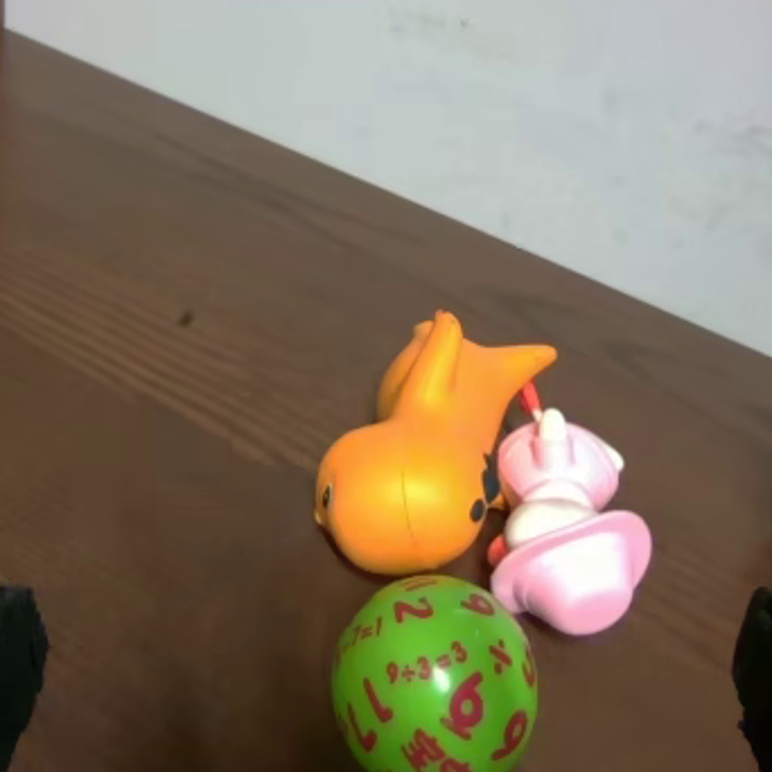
(1) Is the yellow toy within a 10 cm straight-line reach from the fingertips of the gripper?
1. Yes
2. No
Solution: 2.
(2) Straight-line from the fingertips, is the green ball further than 10 cm away?
1. No
2. Yes
Solution: 2.
